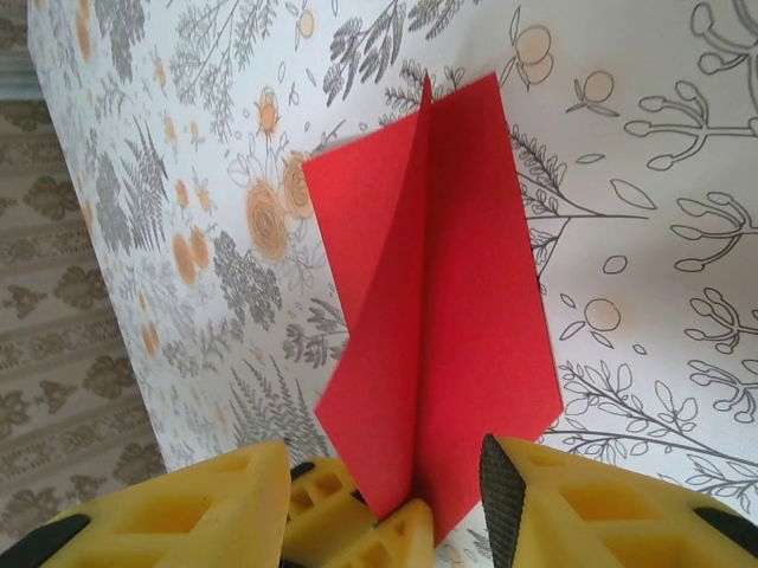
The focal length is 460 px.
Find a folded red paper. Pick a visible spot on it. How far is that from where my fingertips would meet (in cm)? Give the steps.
Where the fingertips would meet: at (388, 459), depth ≈ 9.3 cm
Folded red paper: at (462, 297), depth ≈ 14.8 cm
Forward = object depth - fingertip depth = 14.8 - 9.3 = 5.5 cm
Right of the fingertips ≈ 2.4 cm
Down from the fingertips ≈ -3.1 cm
Straight-line distance = √(forward² + right² + down²) = √(5.5² + 2.4² + (-3.1)²) = 6.8 cm
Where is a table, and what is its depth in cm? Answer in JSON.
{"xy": [663, 178], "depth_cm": 9.9}
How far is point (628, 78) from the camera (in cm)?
10.0
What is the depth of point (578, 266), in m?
0.119
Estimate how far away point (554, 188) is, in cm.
11.9
